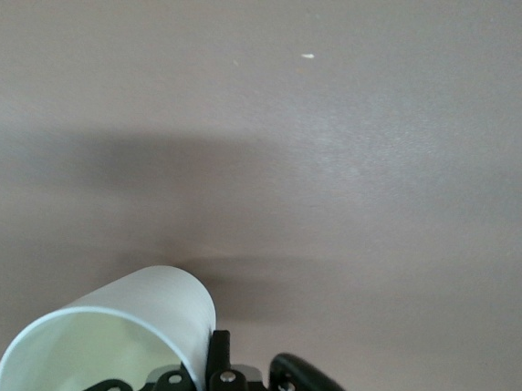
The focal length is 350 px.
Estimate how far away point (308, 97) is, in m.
0.194
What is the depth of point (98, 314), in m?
0.189
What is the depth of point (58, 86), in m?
0.198
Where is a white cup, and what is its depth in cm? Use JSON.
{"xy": [148, 321], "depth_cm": 12.6}
